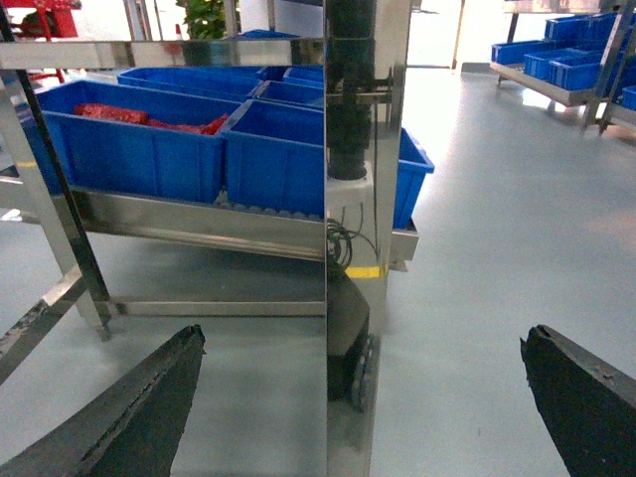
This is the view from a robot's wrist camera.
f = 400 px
Need depth of pixel (137, 100) from the camera. Use millimeters. Format: JSON
Answer:
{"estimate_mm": 1117}
Estimate depth: pixel (171, 325). Use millimeters. Format: JSON
Answer:
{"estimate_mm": 1006}
how far is it pixel (171, 325) to pixel (259, 81)
Use millimeters. Format: JSON
Answer:
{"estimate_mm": 957}
Please estimate how far pixel (535, 334) lies from pixel (145, 460). Use millimeters. Format: JSON
Answer:
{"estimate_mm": 91}
I need to know: is pixel (259, 81) nearer the camera than pixel (135, 306) is? Format: JSON
Answer:
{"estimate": false}
